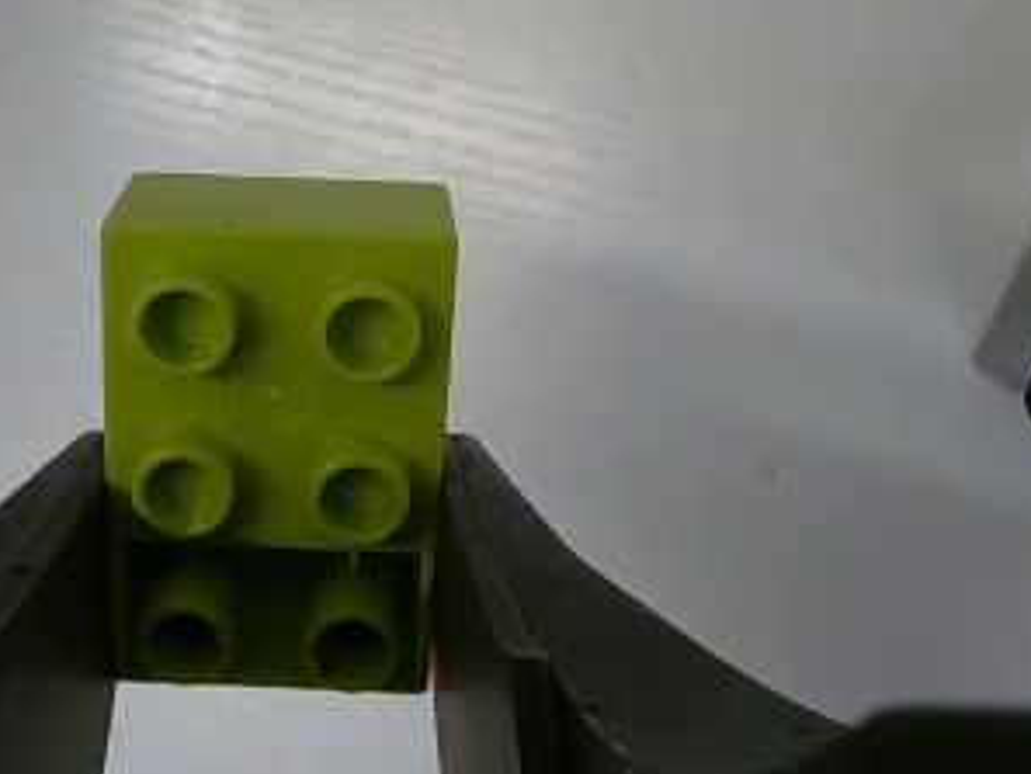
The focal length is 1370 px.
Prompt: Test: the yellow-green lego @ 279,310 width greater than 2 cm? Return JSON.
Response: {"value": true}

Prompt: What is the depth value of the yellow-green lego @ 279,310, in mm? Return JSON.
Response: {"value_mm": 122}

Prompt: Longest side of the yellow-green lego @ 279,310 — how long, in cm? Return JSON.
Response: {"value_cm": 5.0}

